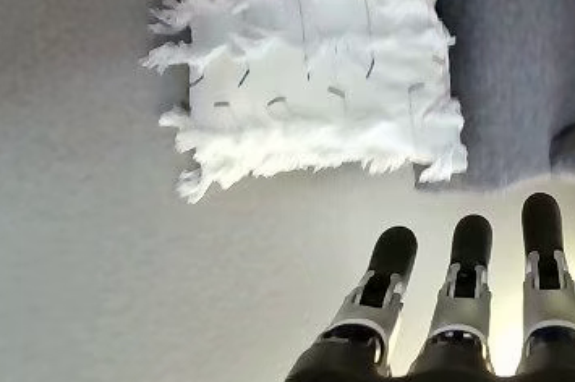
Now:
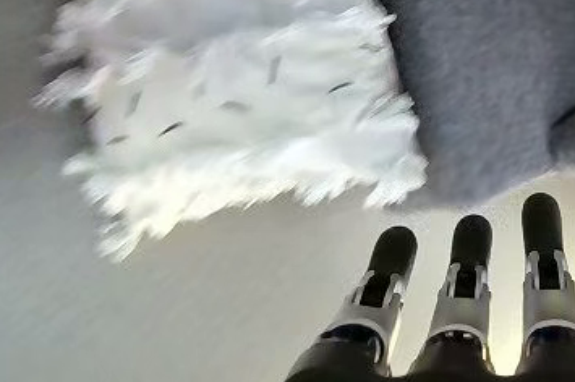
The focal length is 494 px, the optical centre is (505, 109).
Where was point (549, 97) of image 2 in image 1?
[554, 116]
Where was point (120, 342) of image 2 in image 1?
[181, 274]
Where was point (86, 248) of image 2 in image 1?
[169, 189]
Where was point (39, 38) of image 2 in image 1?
[150, 10]
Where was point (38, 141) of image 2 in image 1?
[143, 97]
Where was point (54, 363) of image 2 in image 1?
[130, 284]
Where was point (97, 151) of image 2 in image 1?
[194, 111]
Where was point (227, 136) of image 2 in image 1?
[322, 113]
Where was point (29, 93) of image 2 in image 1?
[137, 54]
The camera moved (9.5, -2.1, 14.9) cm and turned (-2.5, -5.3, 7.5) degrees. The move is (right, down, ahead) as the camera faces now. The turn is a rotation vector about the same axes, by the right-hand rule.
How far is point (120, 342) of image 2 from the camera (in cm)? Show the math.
In image 1: (181, 274)
Lens distortion: small
With the camera's turn undone = (181, 274) rotated by (2.5, 5.3, -7.5) degrees = (268, 278)
Parallax in x = 268 - 120 = 148 px
Pixels from centre = 268 - 505 = -237 px
Depth = (focal length * move right - pixels from centre * move ahead) / parallax = (494 * 9.5 - (-237) * 14.9) / 148 = (4693 - (-3531.3)) / 148 = 8224.3 / 148 = 55.6 cm
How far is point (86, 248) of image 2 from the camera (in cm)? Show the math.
In image 1: (169, 189)
Lens distortion: small
With the camera's turn undone = (169, 189) rotated by (2.5, 5.3, -7.5) degrees = (245, 201)
Parallax in x = 245 - 86 = 159 px
Pixels from centre = 245 - 505 = -260 px
Depth = (focal length * move right - pixels from centre * move ahead) / parallax = (494 * 9.5 - (-260) * 14.9) / 159 = (4693 - (-3874)) / 159 = 8567 / 159 = 53.9 cm
